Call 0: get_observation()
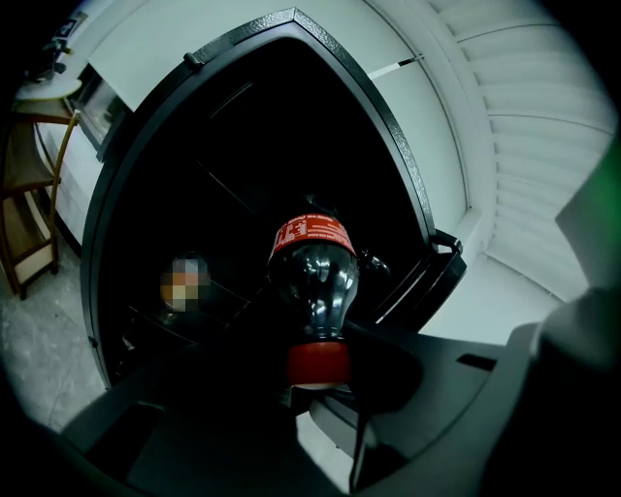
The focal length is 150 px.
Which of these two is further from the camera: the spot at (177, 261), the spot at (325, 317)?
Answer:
the spot at (177, 261)
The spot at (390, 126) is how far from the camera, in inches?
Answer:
4.1 inches
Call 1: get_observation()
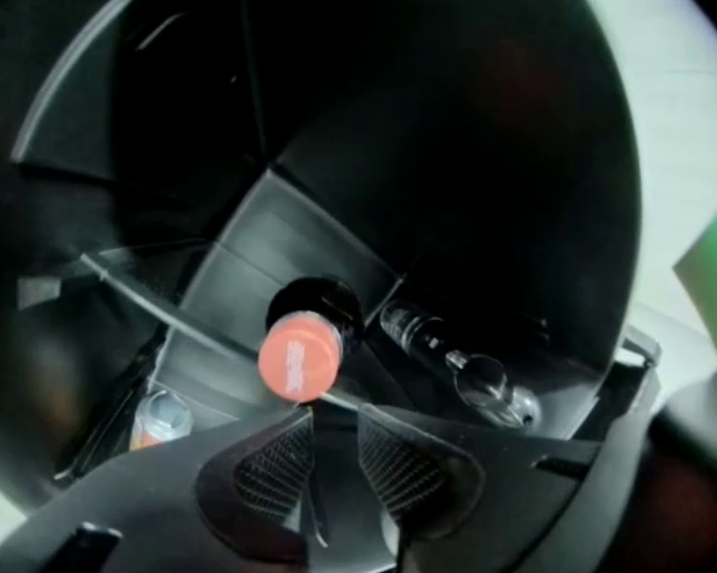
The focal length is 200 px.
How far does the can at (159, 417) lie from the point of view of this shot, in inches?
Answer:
4.9 inches
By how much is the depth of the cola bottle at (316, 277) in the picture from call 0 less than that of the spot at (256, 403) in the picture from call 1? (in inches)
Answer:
10.2 inches
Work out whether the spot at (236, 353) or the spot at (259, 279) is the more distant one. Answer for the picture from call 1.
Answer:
the spot at (259, 279)
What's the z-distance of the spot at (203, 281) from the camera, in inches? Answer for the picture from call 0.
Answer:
9.5 inches
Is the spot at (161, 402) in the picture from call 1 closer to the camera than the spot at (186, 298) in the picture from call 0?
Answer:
yes
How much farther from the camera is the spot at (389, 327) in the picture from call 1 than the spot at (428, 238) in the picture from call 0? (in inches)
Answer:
3.4 inches
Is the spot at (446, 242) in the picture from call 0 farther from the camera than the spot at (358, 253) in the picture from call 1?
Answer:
no
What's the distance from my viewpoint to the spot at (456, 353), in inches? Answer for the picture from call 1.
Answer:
6.9 inches
